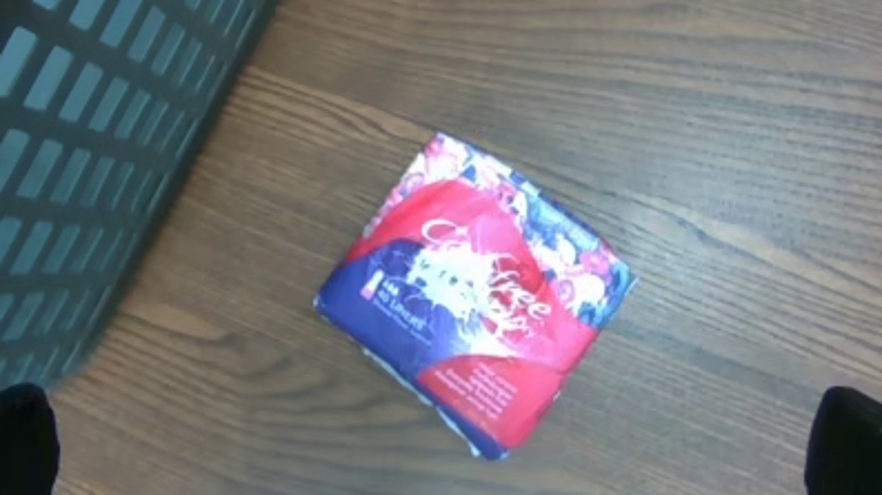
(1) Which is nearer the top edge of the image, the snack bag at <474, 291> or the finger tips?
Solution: The snack bag at <474, 291>.
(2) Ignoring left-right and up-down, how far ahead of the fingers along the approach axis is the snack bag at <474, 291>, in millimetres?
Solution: Around 234 mm.
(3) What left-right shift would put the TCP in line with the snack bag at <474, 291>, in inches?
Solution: 1.1 in right.
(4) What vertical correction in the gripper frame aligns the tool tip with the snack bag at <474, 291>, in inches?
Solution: 5.7 in down.
